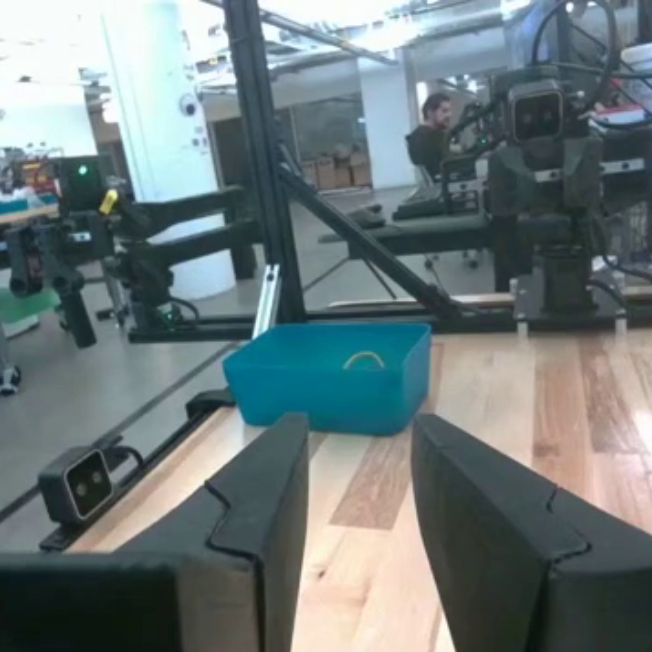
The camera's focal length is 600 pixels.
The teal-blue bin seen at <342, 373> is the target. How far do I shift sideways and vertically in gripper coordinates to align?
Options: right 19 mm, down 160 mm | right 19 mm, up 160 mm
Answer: right 19 mm, down 160 mm
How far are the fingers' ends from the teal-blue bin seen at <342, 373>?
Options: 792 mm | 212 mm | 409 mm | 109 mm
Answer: 409 mm
